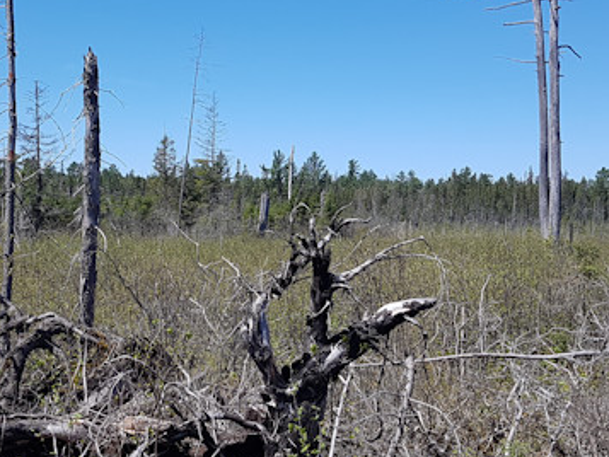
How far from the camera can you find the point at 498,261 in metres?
11.5

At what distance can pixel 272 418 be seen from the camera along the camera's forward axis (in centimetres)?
368

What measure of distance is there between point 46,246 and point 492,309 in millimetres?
7497

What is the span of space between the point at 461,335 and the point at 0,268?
502 cm

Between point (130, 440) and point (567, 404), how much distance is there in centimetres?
242

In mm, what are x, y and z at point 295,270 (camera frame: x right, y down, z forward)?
(-56, 226, 3679)

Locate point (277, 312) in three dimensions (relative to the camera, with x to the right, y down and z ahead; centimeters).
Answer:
(-35, 101, 815)

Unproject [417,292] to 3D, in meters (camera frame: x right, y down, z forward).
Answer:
(1.28, 0.74, 8.06)

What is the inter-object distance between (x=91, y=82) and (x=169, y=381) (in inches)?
107

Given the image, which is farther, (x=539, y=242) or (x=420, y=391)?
(x=539, y=242)

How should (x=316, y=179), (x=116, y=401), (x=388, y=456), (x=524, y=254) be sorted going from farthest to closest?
1. (x=316, y=179)
2. (x=524, y=254)
3. (x=116, y=401)
4. (x=388, y=456)

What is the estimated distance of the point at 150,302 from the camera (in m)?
6.25

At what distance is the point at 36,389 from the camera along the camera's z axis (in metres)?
4.22

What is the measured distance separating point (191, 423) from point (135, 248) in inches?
364

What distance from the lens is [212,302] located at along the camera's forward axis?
6277 millimetres

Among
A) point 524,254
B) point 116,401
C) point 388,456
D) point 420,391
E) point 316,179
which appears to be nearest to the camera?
point 388,456

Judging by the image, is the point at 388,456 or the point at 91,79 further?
the point at 91,79

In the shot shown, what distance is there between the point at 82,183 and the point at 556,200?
441 inches

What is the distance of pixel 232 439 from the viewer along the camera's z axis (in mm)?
3748

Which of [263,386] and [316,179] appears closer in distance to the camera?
[263,386]

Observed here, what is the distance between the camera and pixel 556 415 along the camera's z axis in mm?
4454

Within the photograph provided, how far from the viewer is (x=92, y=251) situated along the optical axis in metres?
5.33

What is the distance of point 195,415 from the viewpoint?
3.73 metres
